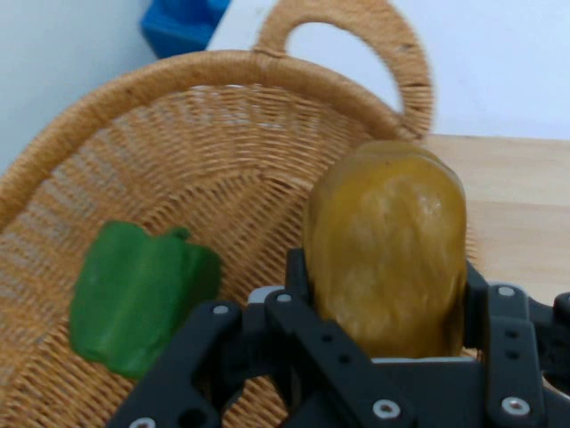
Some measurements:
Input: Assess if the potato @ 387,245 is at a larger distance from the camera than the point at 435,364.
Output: Yes
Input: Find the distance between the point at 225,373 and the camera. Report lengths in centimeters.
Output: About 13.6 cm
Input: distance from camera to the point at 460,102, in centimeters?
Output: About 39.1 cm
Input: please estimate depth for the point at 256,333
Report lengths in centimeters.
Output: About 13.8 cm
